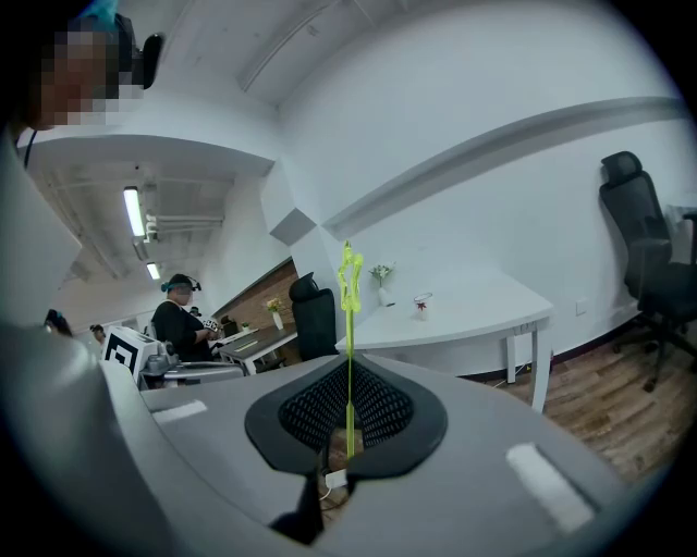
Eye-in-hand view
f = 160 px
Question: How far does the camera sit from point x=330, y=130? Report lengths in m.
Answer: About 1.025 meters.

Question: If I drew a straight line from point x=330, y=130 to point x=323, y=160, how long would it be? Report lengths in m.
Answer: About 0.263 meters.

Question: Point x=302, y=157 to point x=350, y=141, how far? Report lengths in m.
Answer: About 0.497 meters.

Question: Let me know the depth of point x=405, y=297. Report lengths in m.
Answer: About 1.103 meters.

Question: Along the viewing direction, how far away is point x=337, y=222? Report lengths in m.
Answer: About 1.283 meters.

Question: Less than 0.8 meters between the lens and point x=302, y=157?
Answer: No.

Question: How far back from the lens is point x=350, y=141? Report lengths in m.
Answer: About 0.965 meters.

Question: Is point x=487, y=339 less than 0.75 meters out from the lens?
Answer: Yes.

